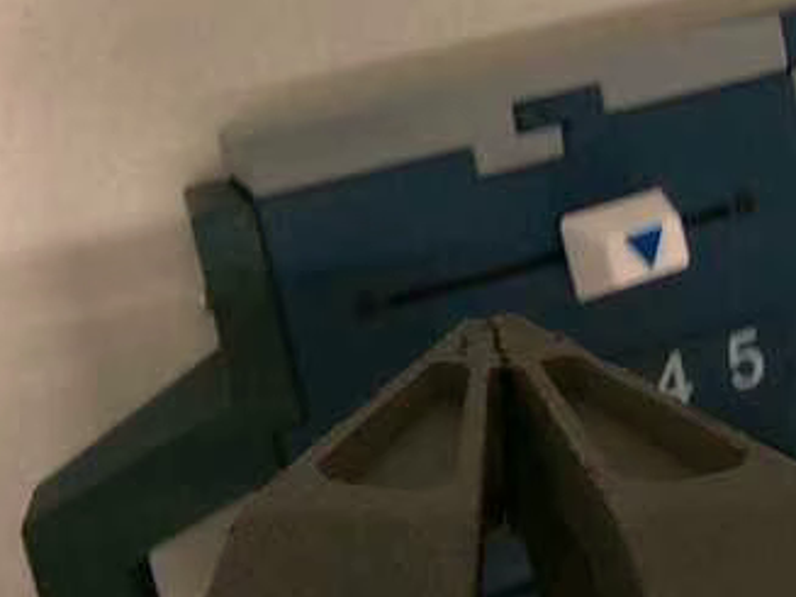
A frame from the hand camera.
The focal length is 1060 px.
- The top slider width?
- 2.0 centimetres
